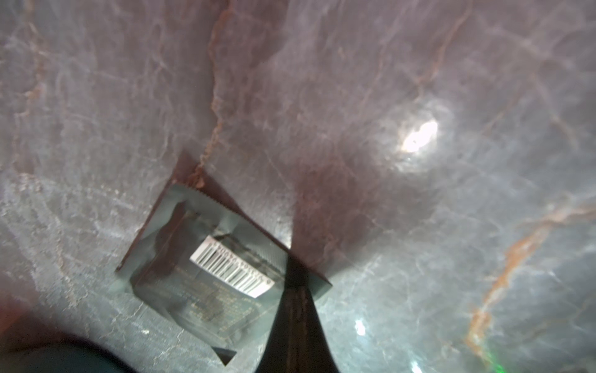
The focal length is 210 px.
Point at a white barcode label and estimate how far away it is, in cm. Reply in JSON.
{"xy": [216, 259], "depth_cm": 9.5}
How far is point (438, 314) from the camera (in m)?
0.094
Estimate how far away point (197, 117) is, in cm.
7.0
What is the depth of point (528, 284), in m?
0.080
